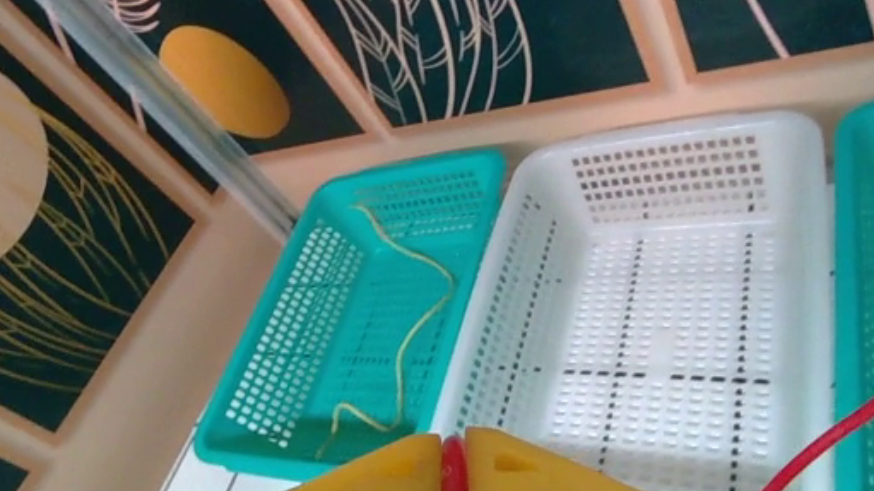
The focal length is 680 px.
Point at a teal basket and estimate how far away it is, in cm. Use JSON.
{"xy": [344, 298], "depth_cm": 80.1}
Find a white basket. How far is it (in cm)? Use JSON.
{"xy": [645, 332], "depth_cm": 59.1}
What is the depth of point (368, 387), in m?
0.71
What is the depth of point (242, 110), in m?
0.87
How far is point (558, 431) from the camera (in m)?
0.57
